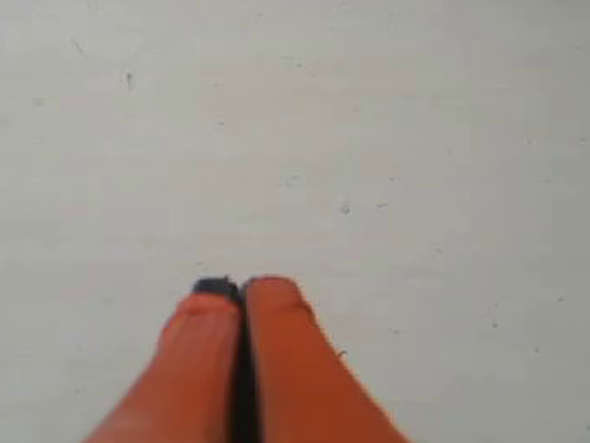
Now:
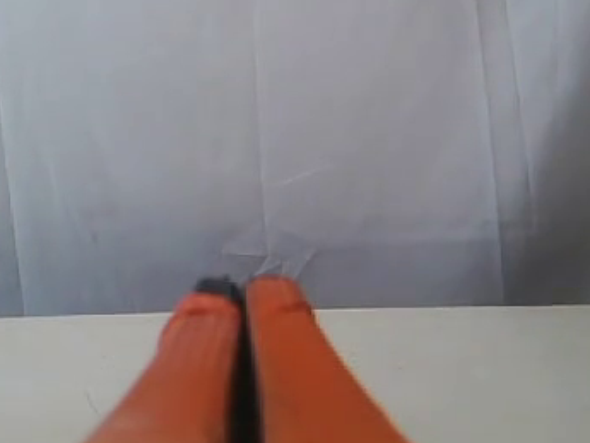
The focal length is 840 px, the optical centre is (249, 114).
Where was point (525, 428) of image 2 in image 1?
[517, 67]
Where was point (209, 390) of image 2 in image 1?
on the gripper
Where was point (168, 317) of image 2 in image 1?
out of view
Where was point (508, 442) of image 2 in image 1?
[498, 79]
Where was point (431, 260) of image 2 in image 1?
out of view
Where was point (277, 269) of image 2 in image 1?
out of view
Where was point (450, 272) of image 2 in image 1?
out of view
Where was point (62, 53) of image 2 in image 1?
out of view
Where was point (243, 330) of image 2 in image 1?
on the gripper
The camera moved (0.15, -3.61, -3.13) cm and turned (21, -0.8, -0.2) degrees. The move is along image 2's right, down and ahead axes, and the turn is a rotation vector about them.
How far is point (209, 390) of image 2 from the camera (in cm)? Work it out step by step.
Same point in image 1: it moves with the camera, so can't triangulate
Estimated depth ≈ 8.5 cm
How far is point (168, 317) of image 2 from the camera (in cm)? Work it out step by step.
Same point in image 1: out of view, so can't triangulate
Estimated depth ≈ 72.5 cm
